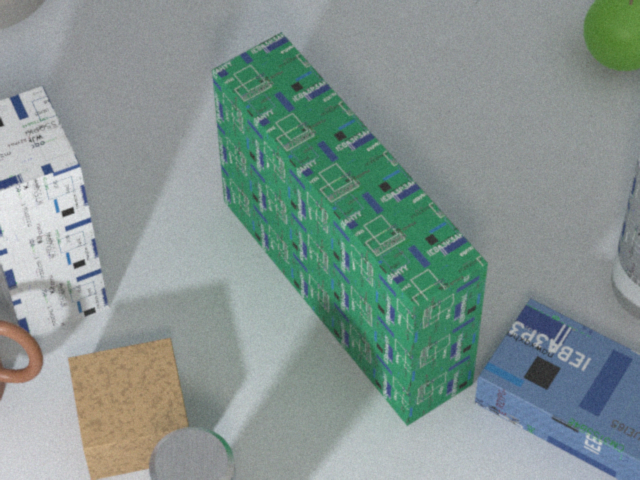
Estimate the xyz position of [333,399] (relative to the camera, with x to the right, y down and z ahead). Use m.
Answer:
(0.010, 0.114, 1.306)

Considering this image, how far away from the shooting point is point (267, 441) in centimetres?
128.8

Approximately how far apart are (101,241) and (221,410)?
0.173 m

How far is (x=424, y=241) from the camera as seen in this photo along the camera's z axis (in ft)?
3.891

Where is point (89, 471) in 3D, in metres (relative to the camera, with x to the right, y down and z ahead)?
(-0.158, 0.159, 1.260)

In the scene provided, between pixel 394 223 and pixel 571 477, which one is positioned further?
pixel 571 477

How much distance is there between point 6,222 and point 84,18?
0.336 metres

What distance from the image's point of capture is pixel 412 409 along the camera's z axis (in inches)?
50.25

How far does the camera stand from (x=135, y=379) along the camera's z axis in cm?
126.2

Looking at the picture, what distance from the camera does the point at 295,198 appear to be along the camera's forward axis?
4.108 ft

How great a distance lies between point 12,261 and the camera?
49.25 inches

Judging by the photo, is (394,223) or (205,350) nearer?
(394,223)

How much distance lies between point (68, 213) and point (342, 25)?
1.176 ft

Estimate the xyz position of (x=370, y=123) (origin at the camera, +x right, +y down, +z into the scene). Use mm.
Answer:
(40, -92, 1441)

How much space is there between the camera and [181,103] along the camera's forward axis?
145.4 centimetres

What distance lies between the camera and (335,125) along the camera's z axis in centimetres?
123.8

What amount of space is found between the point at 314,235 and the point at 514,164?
230mm

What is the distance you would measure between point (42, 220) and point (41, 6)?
1.106 feet

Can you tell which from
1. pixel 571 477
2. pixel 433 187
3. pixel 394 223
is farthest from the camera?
pixel 433 187

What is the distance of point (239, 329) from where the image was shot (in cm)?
133.9

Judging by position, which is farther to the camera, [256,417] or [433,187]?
[433,187]

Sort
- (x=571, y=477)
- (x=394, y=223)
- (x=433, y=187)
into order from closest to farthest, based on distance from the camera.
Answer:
(x=394, y=223) < (x=571, y=477) < (x=433, y=187)
